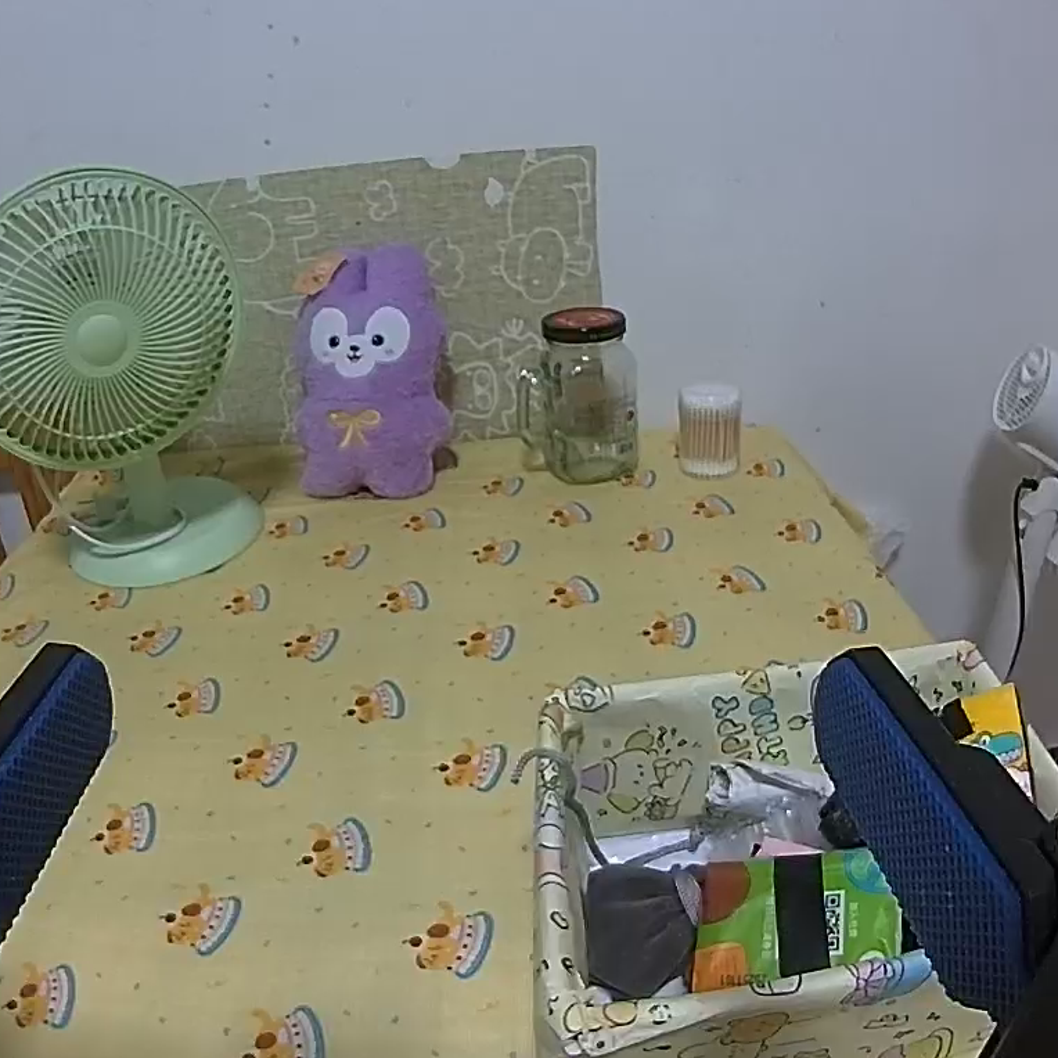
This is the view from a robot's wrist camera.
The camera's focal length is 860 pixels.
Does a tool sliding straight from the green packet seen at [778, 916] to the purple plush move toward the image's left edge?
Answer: yes
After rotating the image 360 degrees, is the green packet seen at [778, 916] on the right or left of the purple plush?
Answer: right
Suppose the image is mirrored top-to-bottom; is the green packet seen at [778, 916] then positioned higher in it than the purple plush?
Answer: yes
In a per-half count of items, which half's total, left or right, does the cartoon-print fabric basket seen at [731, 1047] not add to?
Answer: left
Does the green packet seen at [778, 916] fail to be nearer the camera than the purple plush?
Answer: no
